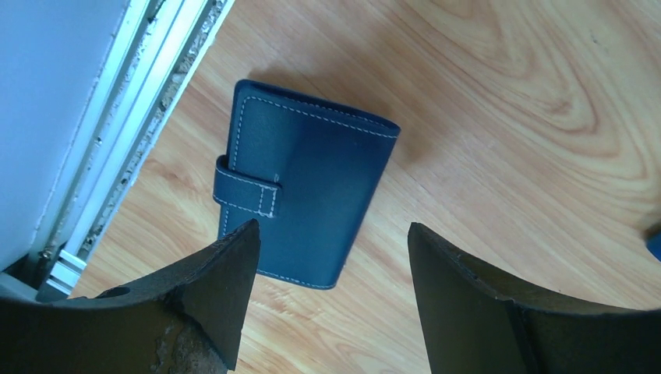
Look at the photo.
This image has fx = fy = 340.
The straight-line distance between the gripper tips and the card holder at 299,169 is thirty-three millimetres.
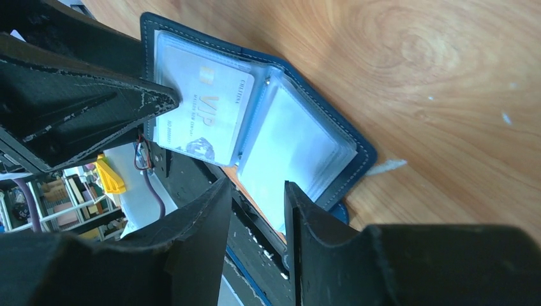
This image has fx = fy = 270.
The straight-line distance between the gripper tips and the pale credit card at 198,127 is sixty-eight millimetres.
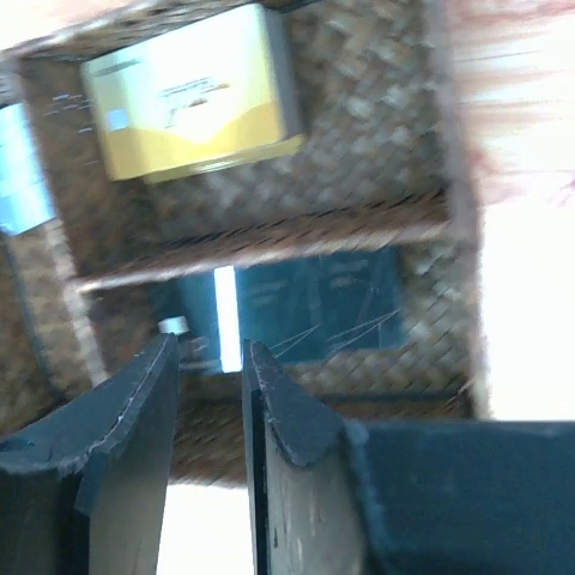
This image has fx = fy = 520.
The straight-line distance between the gripper tips and the brown woven basket at 30,300 is two hundred fifteen millimetres.
